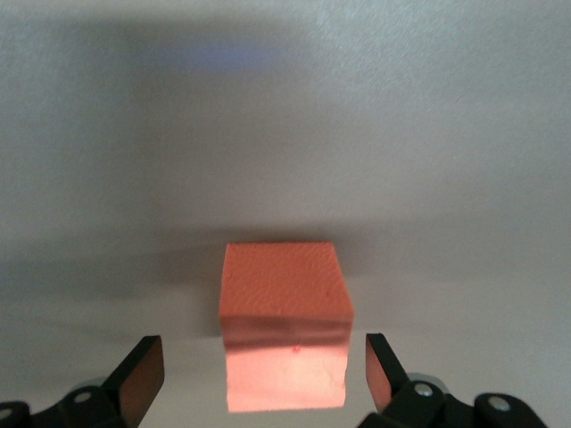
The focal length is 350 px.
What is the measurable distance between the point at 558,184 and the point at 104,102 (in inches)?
9.46

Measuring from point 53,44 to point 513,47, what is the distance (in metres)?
0.206

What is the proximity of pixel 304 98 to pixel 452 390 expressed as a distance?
0.242m

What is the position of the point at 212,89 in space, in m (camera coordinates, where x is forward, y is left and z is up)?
(0.160, 0.035, 0.058)

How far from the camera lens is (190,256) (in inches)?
7.79

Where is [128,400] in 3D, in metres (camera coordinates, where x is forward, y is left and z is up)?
(0.117, 0.054, -0.064)

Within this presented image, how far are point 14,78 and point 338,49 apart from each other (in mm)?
146

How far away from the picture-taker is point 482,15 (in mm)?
152

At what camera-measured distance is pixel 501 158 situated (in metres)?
0.182

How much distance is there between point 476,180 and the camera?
186 mm

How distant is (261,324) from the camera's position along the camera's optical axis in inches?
5.71

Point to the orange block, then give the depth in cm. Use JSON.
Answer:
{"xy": [284, 326], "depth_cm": 14.5}

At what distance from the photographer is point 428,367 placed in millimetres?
248

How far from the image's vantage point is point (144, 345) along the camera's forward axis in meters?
0.138

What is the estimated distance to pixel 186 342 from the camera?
22.6 cm

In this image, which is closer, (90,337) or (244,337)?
(244,337)

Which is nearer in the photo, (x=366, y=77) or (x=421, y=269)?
(x=366, y=77)
